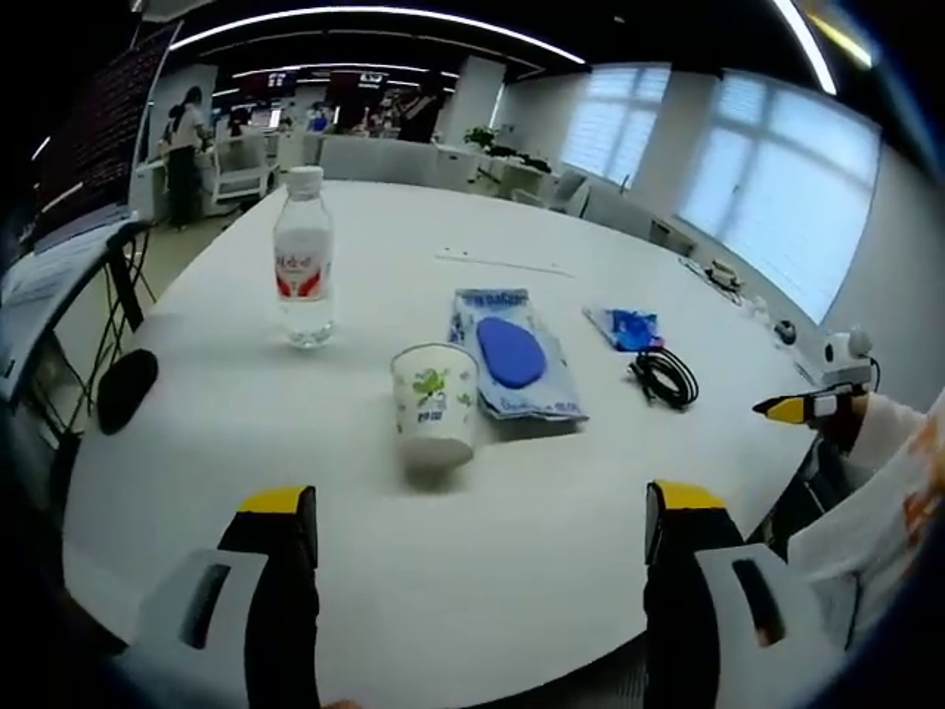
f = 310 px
Question: Dragging both straight at the camera, does the small blue packet near x=536, y=387 reach it after the white paper cup?
Answer: yes

Question: If the camera moved only as far as the small blue packet near x=536, y=387 is away, would it still fall short of the white paper cup?
Answer: no

